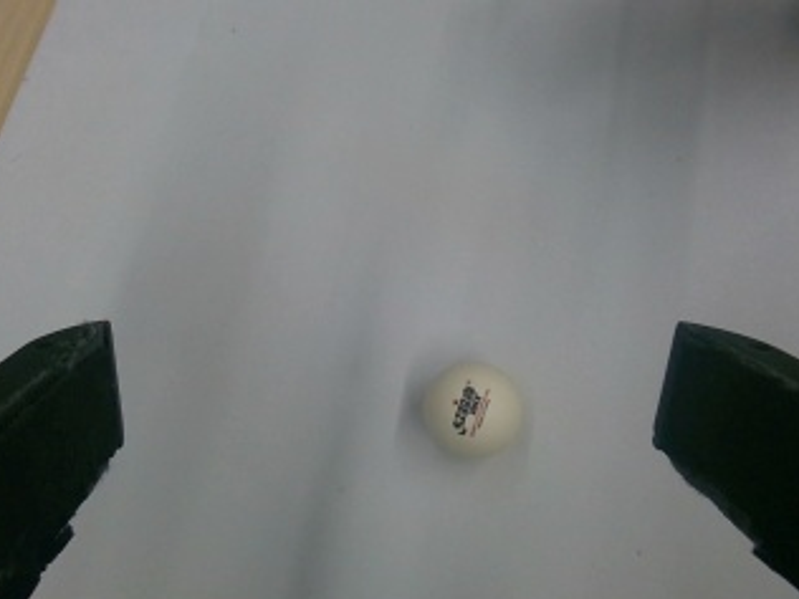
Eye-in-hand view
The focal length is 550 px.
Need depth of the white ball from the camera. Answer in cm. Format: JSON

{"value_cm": 21.6}

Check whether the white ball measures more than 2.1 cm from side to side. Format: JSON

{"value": true}

